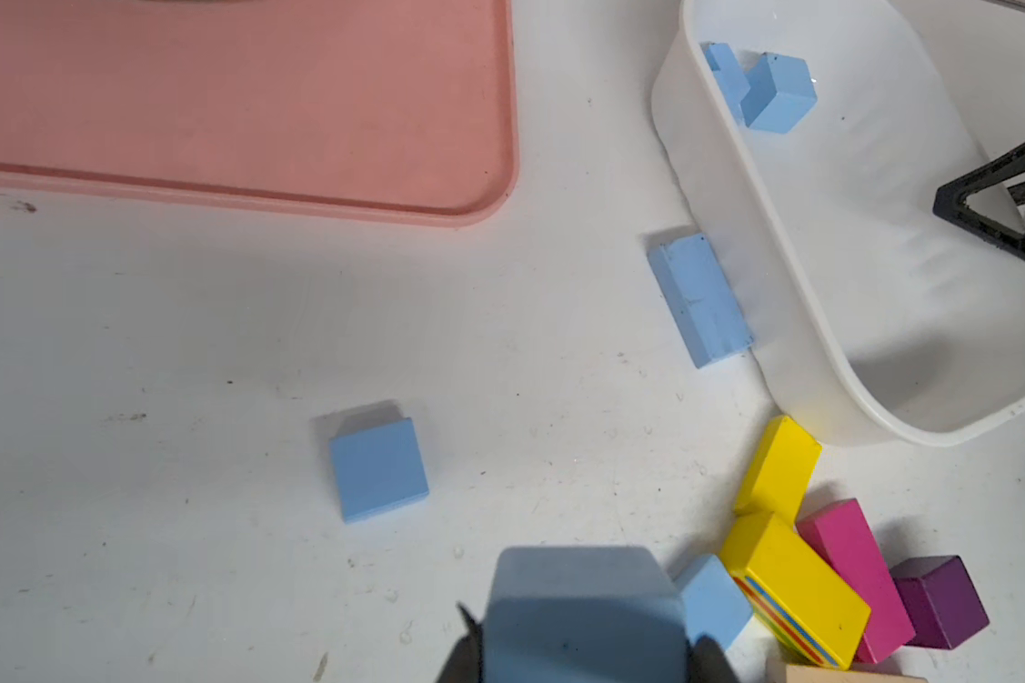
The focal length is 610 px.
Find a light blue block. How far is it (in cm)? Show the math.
Location: (686, 266)
Edges: (674, 241), (725, 355)
Span in the image = sqrt((725 - 674)^2 + (355 - 241)^2) = 125 px
Real span ≈ 6.0 cm
Depth = focal length * real span / span in the image = 610 * 6.0 / 125 = 29.3 cm
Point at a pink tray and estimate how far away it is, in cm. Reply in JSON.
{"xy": [322, 95], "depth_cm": 28.3}
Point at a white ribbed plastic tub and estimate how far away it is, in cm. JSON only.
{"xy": [909, 331], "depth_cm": 36.0}
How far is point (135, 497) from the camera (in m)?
0.209
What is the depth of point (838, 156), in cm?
39.2
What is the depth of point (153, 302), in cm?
23.2
